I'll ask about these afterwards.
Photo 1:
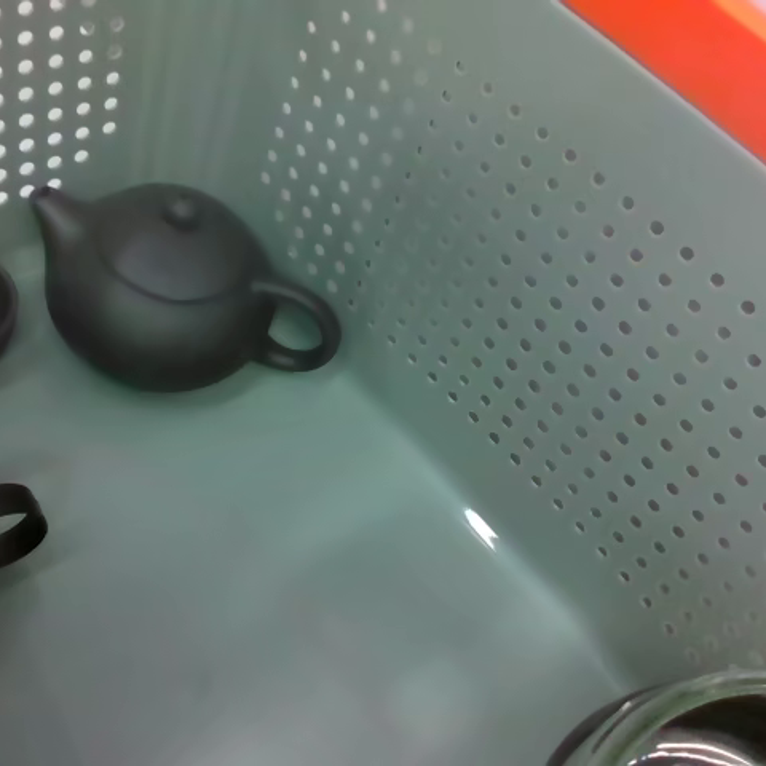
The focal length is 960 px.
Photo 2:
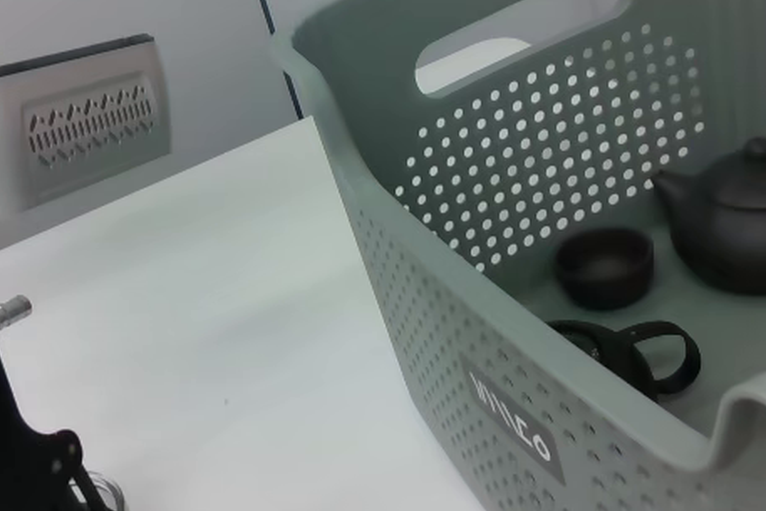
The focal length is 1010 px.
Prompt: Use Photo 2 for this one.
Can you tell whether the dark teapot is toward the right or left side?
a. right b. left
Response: a.

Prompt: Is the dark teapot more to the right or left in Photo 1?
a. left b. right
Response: a.

